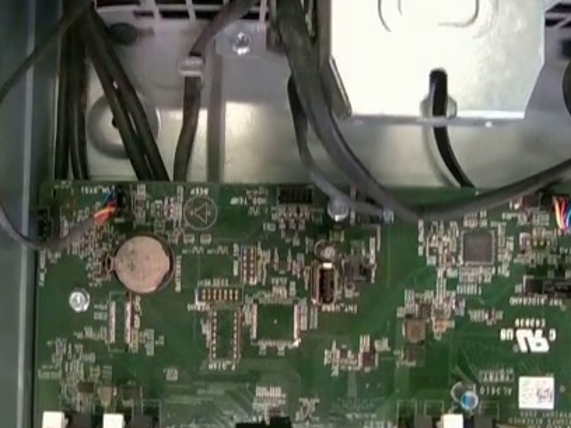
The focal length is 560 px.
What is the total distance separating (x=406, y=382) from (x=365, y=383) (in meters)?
0.015

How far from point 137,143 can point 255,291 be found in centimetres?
7.3

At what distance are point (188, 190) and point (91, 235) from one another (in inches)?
1.55

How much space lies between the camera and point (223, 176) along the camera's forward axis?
8.61 inches

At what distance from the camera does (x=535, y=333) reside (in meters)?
0.212

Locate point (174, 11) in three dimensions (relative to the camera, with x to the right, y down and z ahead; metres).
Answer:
(-0.041, -0.075, 0.202)

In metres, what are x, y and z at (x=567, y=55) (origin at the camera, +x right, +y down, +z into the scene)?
(0.112, -0.063, 0.231)

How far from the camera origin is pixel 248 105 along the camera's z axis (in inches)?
8.66

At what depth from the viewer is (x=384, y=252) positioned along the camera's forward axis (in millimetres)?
208

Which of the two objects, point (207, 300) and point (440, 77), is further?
point (207, 300)

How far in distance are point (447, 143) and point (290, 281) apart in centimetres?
7.8

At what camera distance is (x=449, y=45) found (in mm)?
127

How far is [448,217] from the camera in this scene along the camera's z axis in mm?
202

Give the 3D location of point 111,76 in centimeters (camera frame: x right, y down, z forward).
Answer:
(-6.7, -5.3, 20.9)

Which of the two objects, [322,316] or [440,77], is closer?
[440,77]

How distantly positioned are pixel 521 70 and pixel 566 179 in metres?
0.089

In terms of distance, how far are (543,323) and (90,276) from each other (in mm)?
168

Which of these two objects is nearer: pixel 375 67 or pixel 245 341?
pixel 375 67

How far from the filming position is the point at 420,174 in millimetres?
224

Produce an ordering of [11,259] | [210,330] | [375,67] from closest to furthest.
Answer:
[375,67] → [11,259] → [210,330]

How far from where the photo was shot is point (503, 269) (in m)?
0.212

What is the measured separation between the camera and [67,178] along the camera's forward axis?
21.3 cm

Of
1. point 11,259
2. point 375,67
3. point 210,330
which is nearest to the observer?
point 375,67
